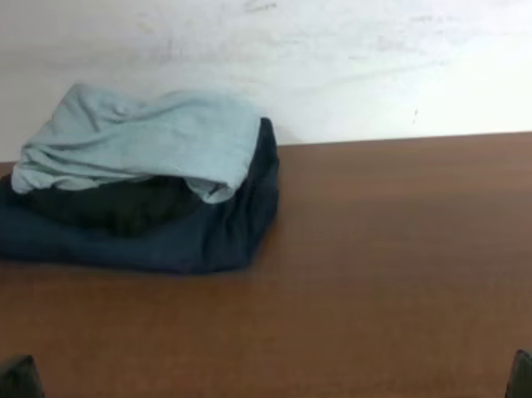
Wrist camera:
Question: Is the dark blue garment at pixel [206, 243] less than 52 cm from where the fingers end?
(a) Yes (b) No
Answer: a

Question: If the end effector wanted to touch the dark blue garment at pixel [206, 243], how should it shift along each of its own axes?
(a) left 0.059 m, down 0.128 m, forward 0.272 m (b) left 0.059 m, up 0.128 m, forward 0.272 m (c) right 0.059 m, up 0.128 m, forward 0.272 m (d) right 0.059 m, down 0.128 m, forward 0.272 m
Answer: a

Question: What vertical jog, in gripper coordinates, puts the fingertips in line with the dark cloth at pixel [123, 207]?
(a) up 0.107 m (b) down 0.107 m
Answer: b

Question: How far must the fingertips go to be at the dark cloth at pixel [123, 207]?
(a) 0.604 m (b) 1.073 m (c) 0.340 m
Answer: c

